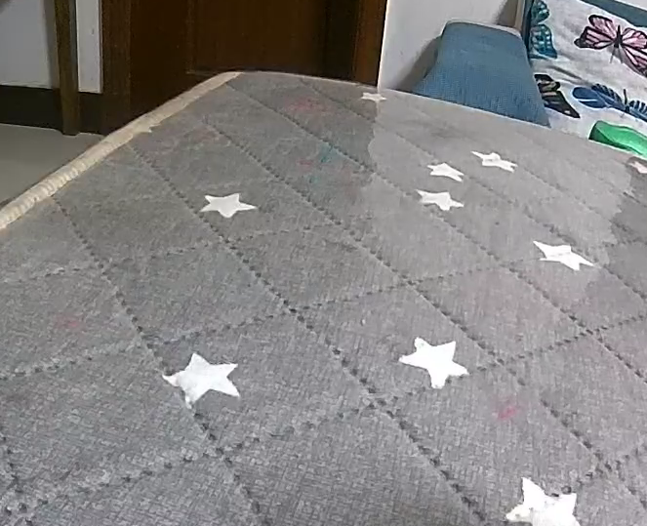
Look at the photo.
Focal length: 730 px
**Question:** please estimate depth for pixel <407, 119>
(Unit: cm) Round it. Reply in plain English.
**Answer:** Estimated at 51 cm.

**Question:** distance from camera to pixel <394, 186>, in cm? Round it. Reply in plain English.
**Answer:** It's 39 cm away.

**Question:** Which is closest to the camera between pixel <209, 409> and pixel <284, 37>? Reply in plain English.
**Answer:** Closer: pixel <209, 409>

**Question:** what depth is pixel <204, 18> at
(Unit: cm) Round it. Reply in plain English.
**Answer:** Depth: 242 cm.

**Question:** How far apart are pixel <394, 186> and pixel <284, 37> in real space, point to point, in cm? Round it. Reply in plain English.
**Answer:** About 212 cm, straight-line.

